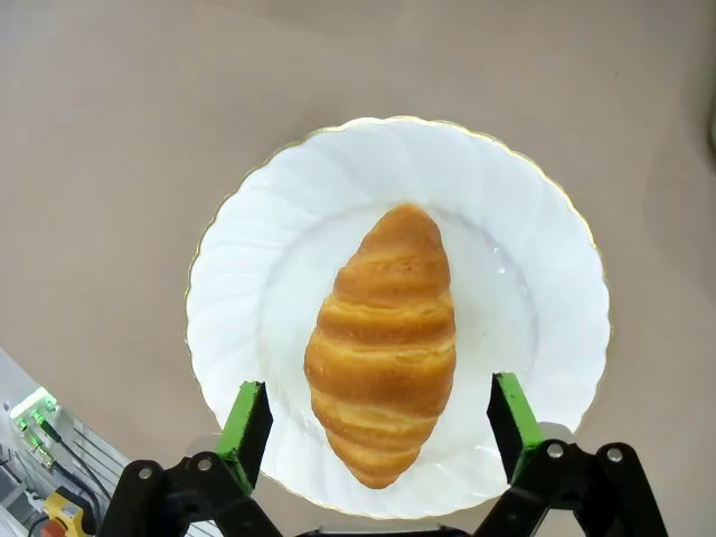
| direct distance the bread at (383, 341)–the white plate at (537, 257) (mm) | 82 |
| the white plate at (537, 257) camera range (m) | 0.18 |
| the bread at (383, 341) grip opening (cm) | 7 |
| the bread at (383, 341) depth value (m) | 0.16 |
